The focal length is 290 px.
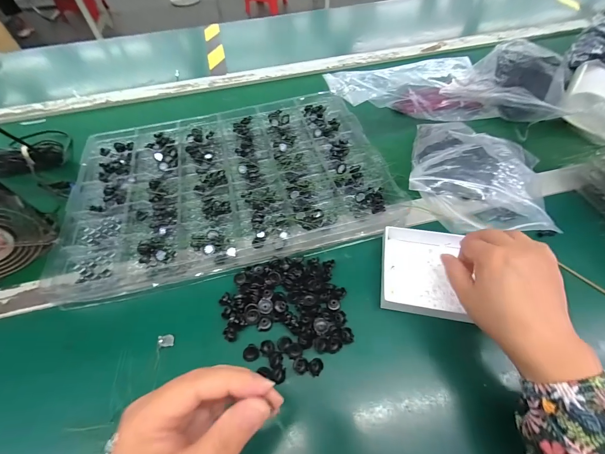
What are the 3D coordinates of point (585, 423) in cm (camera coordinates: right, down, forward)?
(18.8, 13.0, 19.0)

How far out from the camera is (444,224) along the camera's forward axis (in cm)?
36.9

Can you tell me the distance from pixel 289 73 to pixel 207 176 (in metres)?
0.362

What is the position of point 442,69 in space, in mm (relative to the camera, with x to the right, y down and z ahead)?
(295, -332, 606)

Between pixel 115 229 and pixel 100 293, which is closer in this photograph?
pixel 100 293

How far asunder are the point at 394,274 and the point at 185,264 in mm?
256

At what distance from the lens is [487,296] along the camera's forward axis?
241 mm

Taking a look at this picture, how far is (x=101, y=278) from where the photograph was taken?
343 mm

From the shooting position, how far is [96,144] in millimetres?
485

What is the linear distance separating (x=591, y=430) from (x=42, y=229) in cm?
58.5

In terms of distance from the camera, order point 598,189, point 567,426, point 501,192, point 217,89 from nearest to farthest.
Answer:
point 567,426 → point 501,192 → point 598,189 → point 217,89

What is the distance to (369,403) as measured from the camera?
0.414 m

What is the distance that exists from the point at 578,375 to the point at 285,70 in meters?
0.687

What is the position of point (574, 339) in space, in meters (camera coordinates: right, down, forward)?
(0.203, 0.084, 0.214)

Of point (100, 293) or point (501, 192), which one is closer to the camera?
point (501, 192)

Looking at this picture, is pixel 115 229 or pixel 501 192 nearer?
pixel 501 192

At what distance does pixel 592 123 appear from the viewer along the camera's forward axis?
463 millimetres

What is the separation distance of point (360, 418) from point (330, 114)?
487mm

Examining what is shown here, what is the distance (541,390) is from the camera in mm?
207

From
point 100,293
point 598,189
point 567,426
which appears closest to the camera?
point 567,426

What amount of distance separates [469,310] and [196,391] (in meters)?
0.230

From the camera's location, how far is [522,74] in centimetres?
48.1

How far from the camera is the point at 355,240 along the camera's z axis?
0.382m
